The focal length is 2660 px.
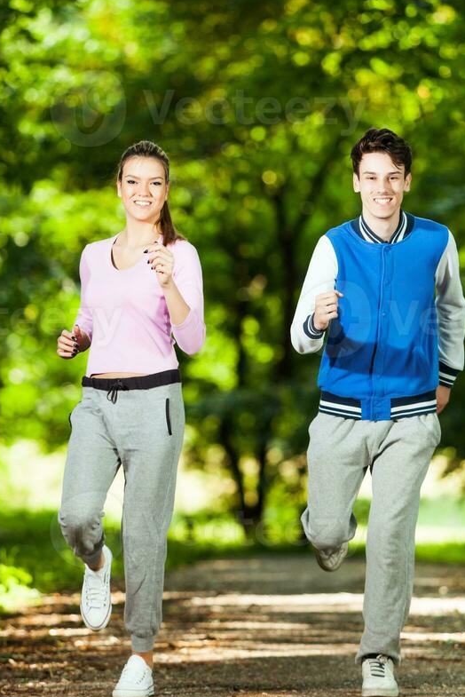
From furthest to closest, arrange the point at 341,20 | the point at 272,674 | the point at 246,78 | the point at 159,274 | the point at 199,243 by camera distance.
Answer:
the point at 199,243, the point at 246,78, the point at 341,20, the point at 272,674, the point at 159,274

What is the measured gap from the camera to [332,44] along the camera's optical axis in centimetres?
2836

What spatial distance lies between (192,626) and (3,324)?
1069 centimetres

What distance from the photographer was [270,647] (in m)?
15.5

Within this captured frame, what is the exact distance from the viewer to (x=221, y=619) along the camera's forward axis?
1867cm

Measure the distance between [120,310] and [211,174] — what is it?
30154mm

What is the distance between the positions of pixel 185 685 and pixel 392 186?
254 centimetres

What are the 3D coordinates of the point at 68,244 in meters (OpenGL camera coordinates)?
(-2.28, 1.45, -37.11)

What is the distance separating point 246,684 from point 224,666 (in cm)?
157

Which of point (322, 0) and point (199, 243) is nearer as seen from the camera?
point (322, 0)

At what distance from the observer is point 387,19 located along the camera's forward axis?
2361 centimetres

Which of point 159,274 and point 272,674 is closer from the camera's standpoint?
point 159,274

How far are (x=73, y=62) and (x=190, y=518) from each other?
940cm

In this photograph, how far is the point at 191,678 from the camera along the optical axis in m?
12.7

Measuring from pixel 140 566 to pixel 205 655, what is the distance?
3642mm

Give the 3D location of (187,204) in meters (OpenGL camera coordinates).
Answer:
(-0.72, 2.29, -42.46)

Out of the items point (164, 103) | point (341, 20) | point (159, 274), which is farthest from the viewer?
point (164, 103)

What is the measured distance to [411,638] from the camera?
53.2 feet

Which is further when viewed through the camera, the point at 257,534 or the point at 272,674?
the point at 257,534

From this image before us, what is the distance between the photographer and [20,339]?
3950 centimetres

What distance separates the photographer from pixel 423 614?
19.1 m

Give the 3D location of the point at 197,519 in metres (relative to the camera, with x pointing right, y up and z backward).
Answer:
(-0.59, -2.87, -44.65)

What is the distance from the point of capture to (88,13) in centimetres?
3693
